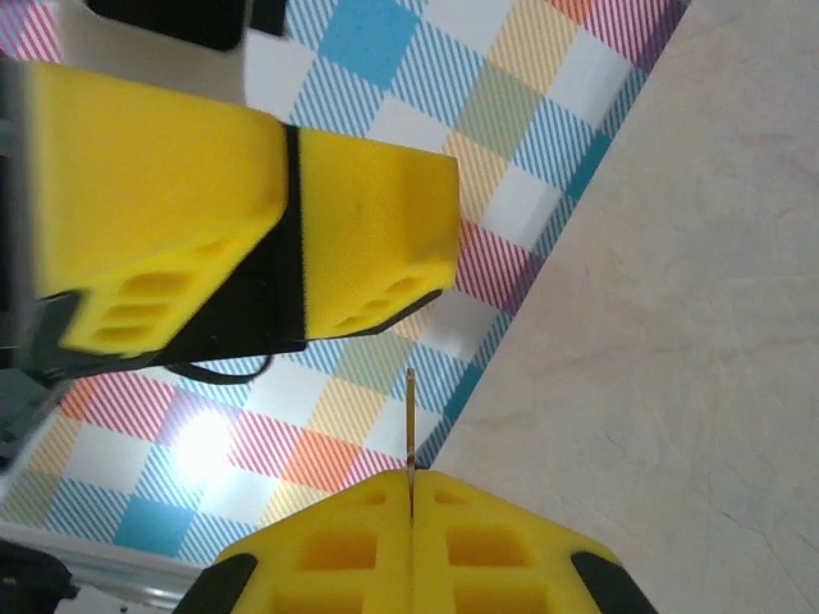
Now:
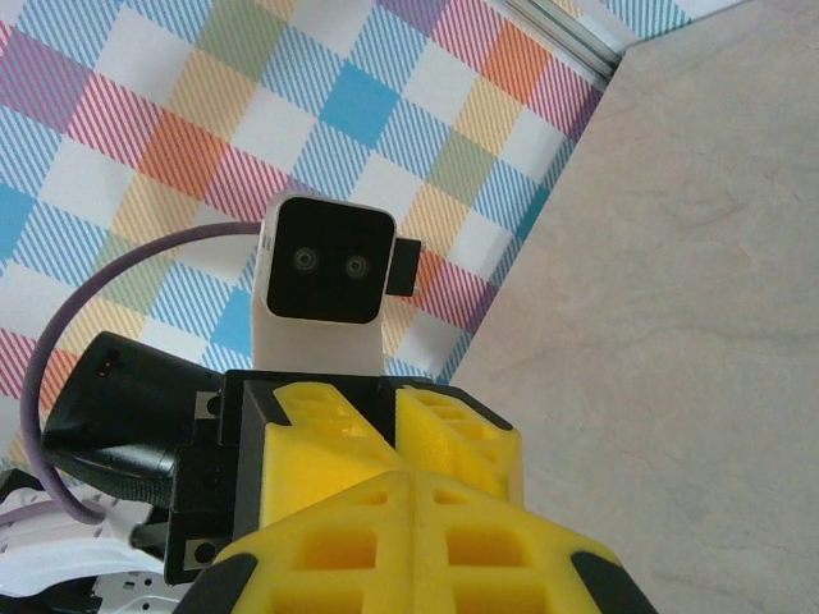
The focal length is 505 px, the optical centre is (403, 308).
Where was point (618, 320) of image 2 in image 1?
[713, 319]
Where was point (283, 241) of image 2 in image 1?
moved
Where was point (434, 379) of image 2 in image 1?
[464, 366]
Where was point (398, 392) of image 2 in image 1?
moved
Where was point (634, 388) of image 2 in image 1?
[739, 421]
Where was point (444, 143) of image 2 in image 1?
[477, 80]
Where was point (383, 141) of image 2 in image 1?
[400, 78]
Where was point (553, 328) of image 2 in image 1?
[616, 320]
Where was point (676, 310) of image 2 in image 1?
[811, 313]
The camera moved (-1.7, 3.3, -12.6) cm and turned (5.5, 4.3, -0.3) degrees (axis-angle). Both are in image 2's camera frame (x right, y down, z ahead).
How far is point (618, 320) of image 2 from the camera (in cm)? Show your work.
Same point in image 1: (713, 319)
Lens distortion: small
With the camera's turn undone = (713, 319) rotated by (-5.5, -4.3, 0.3) degrees = (665, 368)
Disparity in y = 368 - 320 = 48 px
Pixels from centre = 368 - 308 = 60 px
Depth = (focal length · move down - pixels from centre · move ahead) / disparity = (505 · 3.3 - 60 · (-12.6)) / 48 = (1666.5 - (-756)) / 48 = 2422.5 / 48 = 50.5 cm
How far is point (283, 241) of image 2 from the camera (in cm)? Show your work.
Same point in image 1: it moved, so can't triangulate
Depth by eye ≈ 16.8 cm
